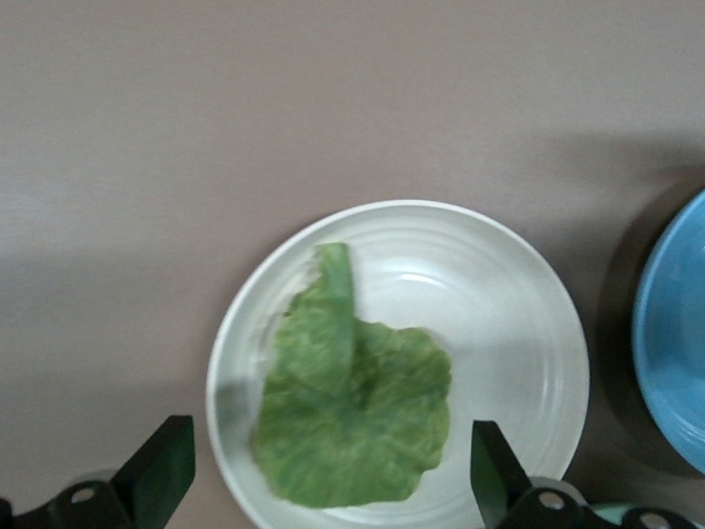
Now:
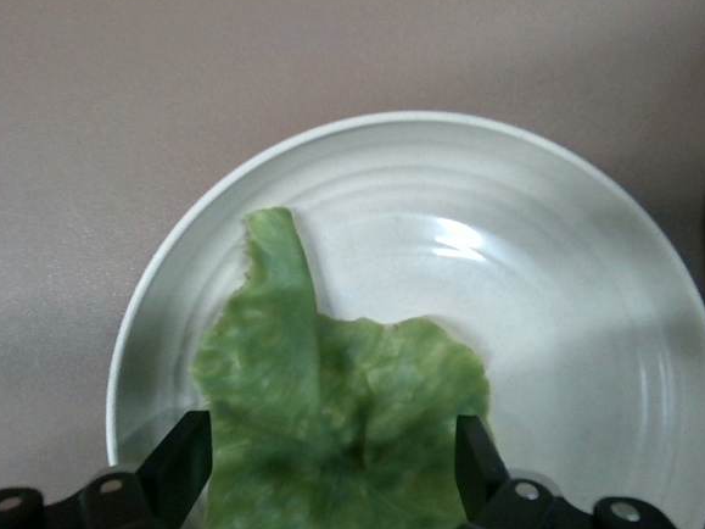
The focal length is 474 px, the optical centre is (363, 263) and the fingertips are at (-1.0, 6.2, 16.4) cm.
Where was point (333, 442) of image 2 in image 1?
[348, 400]
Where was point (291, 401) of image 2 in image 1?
[333, 370]
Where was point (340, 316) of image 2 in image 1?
[365, 319]
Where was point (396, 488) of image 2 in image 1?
[384, 434]
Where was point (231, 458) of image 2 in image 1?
[277, 402]
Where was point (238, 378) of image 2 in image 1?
[303, 350]
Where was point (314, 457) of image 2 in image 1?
[336, 408]
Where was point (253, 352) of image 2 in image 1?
[315, 335]
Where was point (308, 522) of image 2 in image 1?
[327, 447]
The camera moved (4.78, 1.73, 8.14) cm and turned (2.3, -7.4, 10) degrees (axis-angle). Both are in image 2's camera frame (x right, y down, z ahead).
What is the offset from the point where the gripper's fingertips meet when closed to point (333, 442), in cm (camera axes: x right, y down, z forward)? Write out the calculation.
Same point in image 1: (348, 400)
Lens distortion: small
Corrected for the turn = (348, 400) rotated by (-2.3, 7.4, -10) degrees = (436, 417)
Parallax in x = 436 - 333 = 103 px
Pixels from centre = 436 - 363 = 73 px
Depth = (focal length × move right - pixels from centre × move ahead) / parallax = (474 × 4.78 - 73 × 8.14) / 103 = (2265.72 - 594.22) / 103 = 1671.5 / 103 = 16.2 cm
Right of the camera = (x - centre x) × depth / focal length = (333 - 363) × 16.2 / 474 = -1.0 cm
Down from the camera = (y - centre y) × depth / focal length = (442 - 263) × 16.2 / 474 = 6.1 cm
From the fingertips = (right, down, depth) - fingertips = (-1.0, 6.1, 16.2) - (-1.0, 6.2, 16.4) = (0.0, -0.1, -0.2) cm
Between the fingers? yes
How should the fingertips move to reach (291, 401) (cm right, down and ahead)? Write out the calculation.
Same point in image 1: (333, 370)
Lens distortion: small
Corrected for the turn = (333, 370) rotated by (-2.3, 7.4, -10) degrees = (415, 389)
Parallax in x = 415 - 291 = 124 px
Pixels from centre = 415 - 363 = 52 px
Depth = (focal length × move right - pixels from centre × move ahead) / parallax = (474 × 4.78 - 52 × 8.14) / 124 = (2265.72 - 423.28) / 124 = 1842.44 / 124 = 14.9 cm
Right of the camera = (x - centre x) × depth / focal length = (291 - 363) × 14.9 / 474 = -2.3 cm
Down from the camera = (y - centre y) × depth / focal length = (401 - 263) × 14.9 / 474 = 4.3 cm
From the fingertips = (right, down, depth) - fingertips = (-2.3, 4.3, 14.9) - (-1.0, 6.2, 16.4) = (-1.3, -1.9, -1.5) cm
Between the fingers? no
